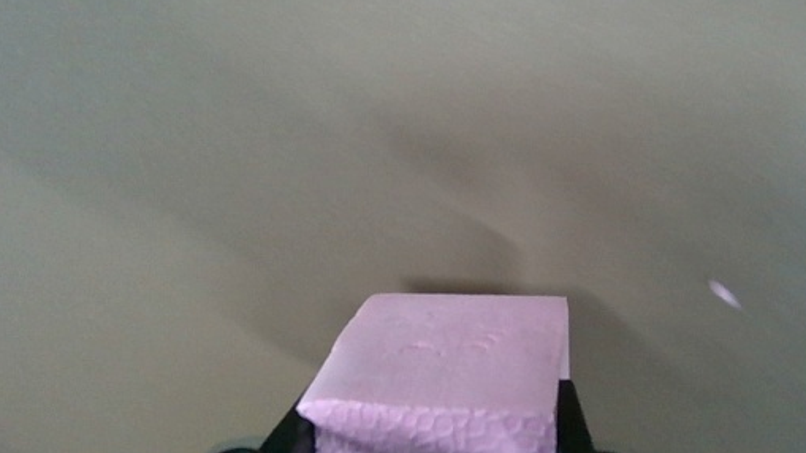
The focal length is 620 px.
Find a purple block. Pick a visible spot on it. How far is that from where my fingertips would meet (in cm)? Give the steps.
Where the fingertips would meet: at (441, 427), depth ~ 16.4 cm
Purple block: at (431, 401), depth ~ 12.5 cm
Ahead = object depth - fingertip depth = 12.5 - 16.4 = -3.9 cm
Right of the fingertips ~ 0.0 cm
Down from the fingertips ~ -2.0 cm
Total distance = sqrt(ahead**2 + right**2 + down**2) = sqrt((-3.9)**2 + 0.0**2 + (-2.0)**2) = 4.4 cm
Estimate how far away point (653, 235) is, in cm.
19.8
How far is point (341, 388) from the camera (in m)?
0.130
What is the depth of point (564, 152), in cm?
19.5
